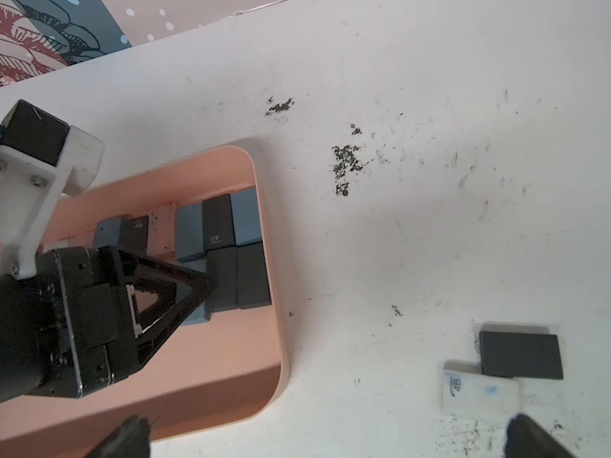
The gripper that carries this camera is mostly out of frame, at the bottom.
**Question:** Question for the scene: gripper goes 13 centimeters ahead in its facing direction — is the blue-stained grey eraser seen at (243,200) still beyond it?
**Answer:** yes

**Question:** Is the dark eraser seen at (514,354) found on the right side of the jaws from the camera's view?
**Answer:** yes

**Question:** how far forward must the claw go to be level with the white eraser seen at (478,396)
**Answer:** about 9.2 centimeters

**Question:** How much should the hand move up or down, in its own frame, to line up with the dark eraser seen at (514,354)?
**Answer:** down by 7.8 centimeters

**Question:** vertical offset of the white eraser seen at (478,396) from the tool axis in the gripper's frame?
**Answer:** down by 9.5 centimeters

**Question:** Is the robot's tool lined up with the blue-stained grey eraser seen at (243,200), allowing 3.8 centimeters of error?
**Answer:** no

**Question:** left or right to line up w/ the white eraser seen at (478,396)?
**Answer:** right

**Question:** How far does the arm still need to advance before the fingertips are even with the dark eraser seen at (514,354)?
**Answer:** about 10.8 centimeters

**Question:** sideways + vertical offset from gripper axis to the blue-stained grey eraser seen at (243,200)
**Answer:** left by 7.2 centimeters, down by 2.5 centimeters

